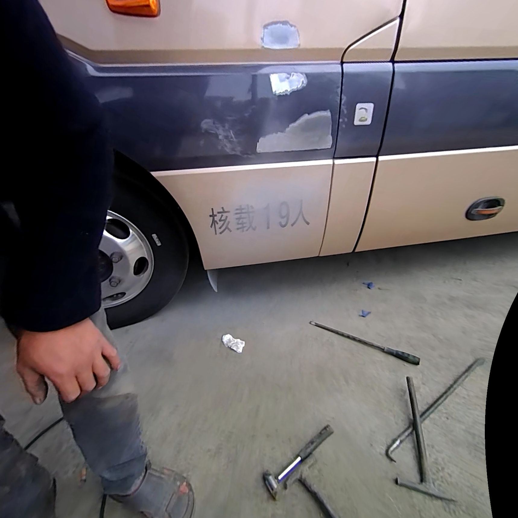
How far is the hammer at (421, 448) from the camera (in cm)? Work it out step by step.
Opposite edges: (406, 376), (450, 501)
True span parallel to the image plane ≈ 39.1 cm
Span in the image = sqrt((450 - 406)^2 + (501 - 376)^2) = 133 px
Focal length ≈ 240 px
Distance = focal length * true span / span in the image = 240 * 39.1 / 133 = 70.6 cm
